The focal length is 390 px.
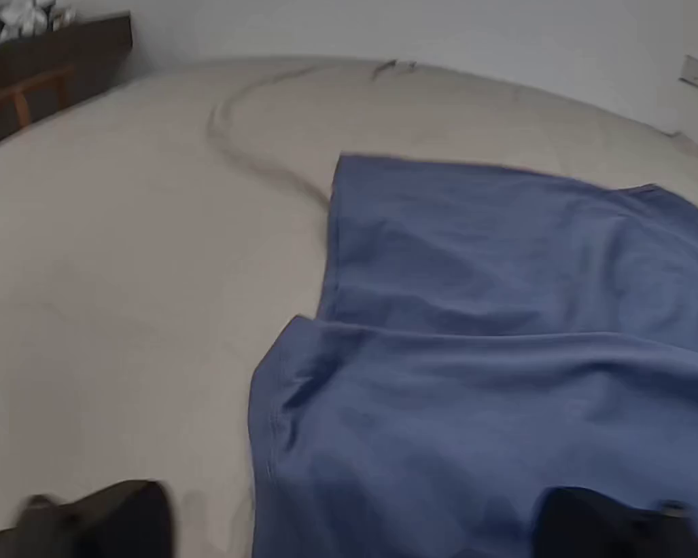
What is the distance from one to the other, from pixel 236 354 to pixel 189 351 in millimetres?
26

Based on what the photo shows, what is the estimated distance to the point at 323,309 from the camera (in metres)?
0.218

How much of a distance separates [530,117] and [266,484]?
30.01 inches

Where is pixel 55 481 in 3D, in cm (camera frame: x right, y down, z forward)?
(-13.5, 8.9, 12.6)

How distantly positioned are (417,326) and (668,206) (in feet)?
1.415

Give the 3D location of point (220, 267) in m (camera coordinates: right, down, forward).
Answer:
(-0.086, -0.009, 0.250)

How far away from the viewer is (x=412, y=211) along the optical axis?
31.3cm

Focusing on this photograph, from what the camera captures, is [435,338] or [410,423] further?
[435,338]

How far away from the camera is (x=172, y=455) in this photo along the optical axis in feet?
0.479

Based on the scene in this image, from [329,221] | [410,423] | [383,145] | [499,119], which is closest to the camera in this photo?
[410,423]

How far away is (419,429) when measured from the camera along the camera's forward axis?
153mm

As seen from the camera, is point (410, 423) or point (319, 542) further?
point (410, 423)

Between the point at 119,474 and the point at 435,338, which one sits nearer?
the point at 119,474

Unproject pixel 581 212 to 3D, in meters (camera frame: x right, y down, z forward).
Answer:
(0.237, -0.071, 0.348)

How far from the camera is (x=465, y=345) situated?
7.62 inches

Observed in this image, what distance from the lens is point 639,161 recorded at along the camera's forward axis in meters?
0.557

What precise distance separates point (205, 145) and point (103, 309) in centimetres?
28.7

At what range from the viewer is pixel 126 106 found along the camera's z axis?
64.7 cm

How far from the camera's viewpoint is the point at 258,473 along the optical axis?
0.140 meters

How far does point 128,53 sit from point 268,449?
1596 mm

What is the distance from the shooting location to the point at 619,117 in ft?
3.011

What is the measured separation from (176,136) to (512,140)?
47.4 centimetres

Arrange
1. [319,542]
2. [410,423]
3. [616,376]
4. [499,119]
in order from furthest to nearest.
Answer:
1. [499,119]
2. [616,376]
3. [410,423]
4. [319,542]
